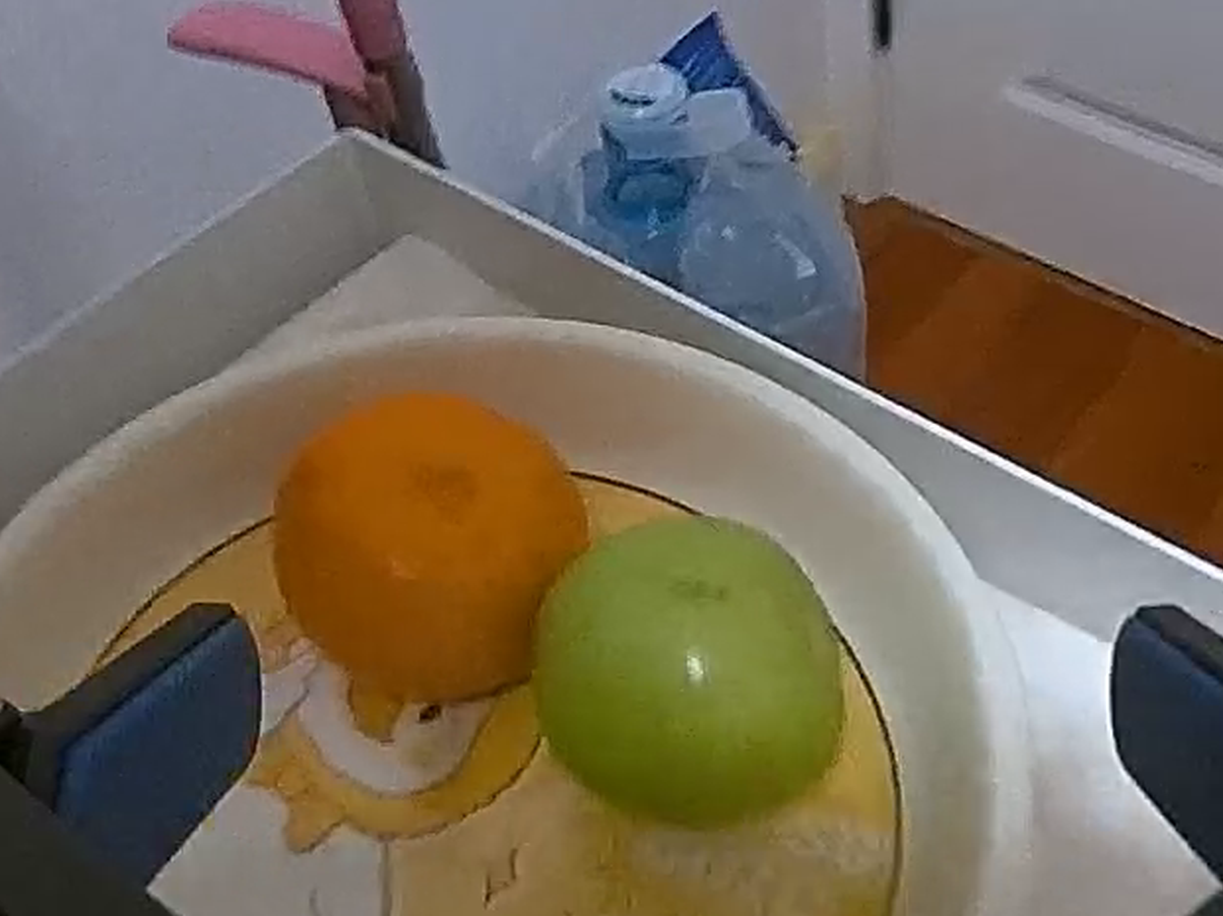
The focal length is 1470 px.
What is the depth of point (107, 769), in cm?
9.9
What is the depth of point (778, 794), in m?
0.232
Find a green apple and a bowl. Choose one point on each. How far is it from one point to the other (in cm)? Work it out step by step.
Green apple: pixel (682, 645), depth: about 22.6 cm
Bowl: pixel (333, 893), depth: about 24.3 cm
Gap in the image plane: about 8.2 cm
Depth gap = 24.3 - 22.6 = 1.7 cm
Straight-line distance = sqrt(gap in the image plane^2 + depth gap^2) = sqrt(8.2^2 + 1.7^2) = 8.4 cm
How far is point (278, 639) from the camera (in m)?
0.284
